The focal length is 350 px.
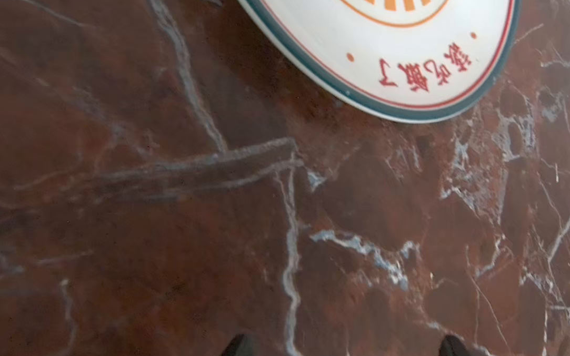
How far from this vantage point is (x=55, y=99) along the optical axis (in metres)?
0.099

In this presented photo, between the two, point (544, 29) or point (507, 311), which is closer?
point (507, 311)

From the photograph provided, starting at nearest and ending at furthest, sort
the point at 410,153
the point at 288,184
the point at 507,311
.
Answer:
the point at 288,184 < the point at 410,153 < the point at 507,311

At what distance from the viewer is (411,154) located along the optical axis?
15.5cm

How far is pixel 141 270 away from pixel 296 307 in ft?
0.170

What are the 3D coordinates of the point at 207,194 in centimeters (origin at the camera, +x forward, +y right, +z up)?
(11.6, -2.2, -0.4)

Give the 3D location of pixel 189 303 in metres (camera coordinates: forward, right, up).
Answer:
(0.114, -0.027, -0.034)

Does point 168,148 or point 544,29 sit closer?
point 168,148

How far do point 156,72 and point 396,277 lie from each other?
117 mm

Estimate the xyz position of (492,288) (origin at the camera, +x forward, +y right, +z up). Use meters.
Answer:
(0.183, 0.116, -0.058)

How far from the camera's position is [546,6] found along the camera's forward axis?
8.45 inches

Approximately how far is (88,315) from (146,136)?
0.045 m

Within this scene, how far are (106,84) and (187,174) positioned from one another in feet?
0.100

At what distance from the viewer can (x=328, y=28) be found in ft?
0.410

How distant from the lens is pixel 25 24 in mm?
96

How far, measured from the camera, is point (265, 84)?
12.4 centimetres

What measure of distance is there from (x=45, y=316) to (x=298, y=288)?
2.72 inches

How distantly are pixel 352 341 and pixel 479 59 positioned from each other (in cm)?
13.4

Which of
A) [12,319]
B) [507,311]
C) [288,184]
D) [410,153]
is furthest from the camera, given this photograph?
[507,311]

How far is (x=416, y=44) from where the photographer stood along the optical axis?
0.148 meters

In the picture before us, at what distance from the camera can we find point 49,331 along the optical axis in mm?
100

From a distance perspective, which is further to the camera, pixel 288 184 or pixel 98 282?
pixel 288 184

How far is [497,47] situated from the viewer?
0.160m
